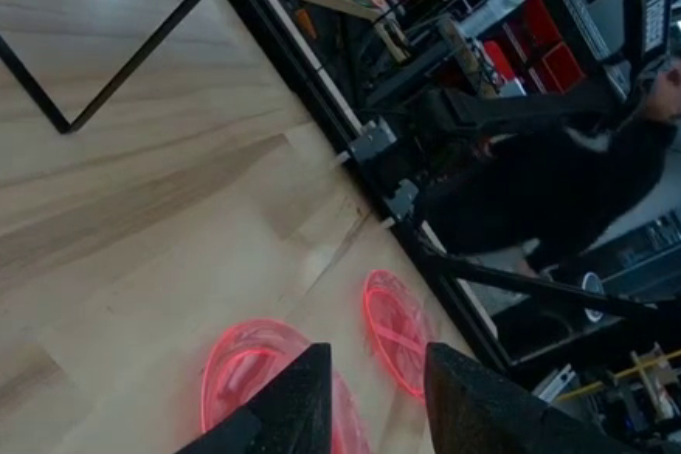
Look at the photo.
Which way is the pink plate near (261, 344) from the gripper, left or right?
left
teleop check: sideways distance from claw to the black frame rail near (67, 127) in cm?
left: 17.7
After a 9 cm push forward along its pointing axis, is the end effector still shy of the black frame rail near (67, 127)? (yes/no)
Yes
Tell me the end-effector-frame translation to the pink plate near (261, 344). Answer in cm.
left: 6.6, down: 11.0, forward: 22.6
